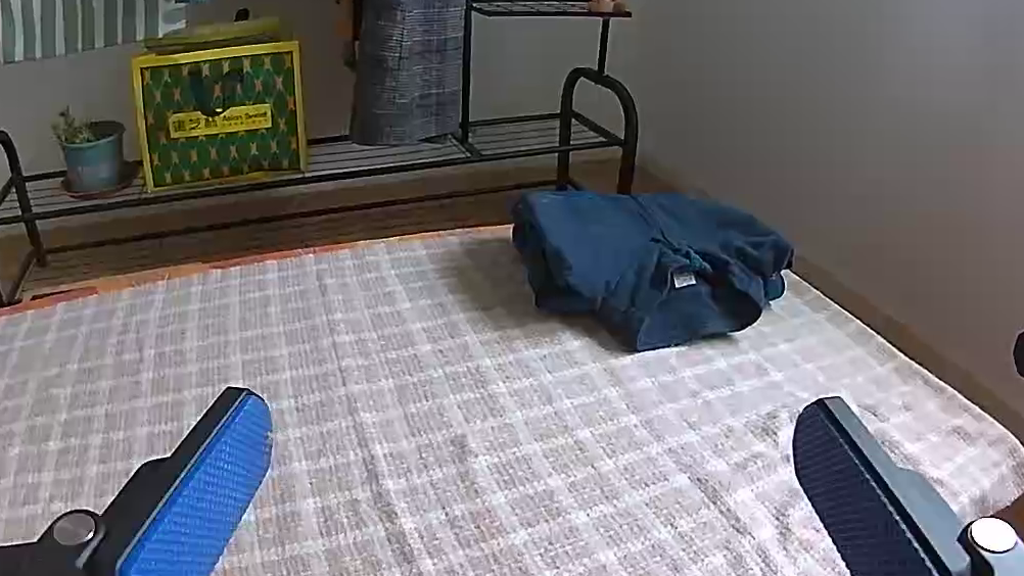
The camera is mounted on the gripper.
If the potted plant were nudged toward the picture's centre line, which way would it travel, left or right?
(1) left
(2) right
(2) right
Hit the potted plant sideways toward the farthest side edge of the frame. Which way is that, right or left?
(1) left
(2) right
(2) right
